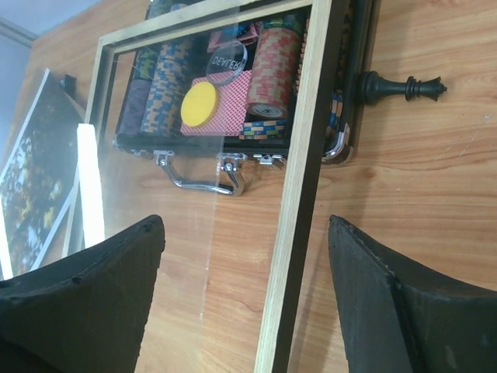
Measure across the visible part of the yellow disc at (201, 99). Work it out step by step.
Actual span ~ 4.9 cm
Endpoints: (189, 126), (210, 83)
Span in pixels = sqrt((210 - 189)**2 + (126 - 83)**2) = 48 px
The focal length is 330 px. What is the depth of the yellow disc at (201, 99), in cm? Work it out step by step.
Depth = focal length * actual span / span in pixels = 330 * 4.9 / 48 = 33.7 cm
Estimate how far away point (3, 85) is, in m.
0.813
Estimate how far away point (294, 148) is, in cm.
22.4
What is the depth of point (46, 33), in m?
0.755
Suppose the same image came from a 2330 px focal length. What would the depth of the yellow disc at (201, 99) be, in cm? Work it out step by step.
Depth = focal length * actual span / span in pixels = 2330 * 4.9 / 48 = 237.9 cm
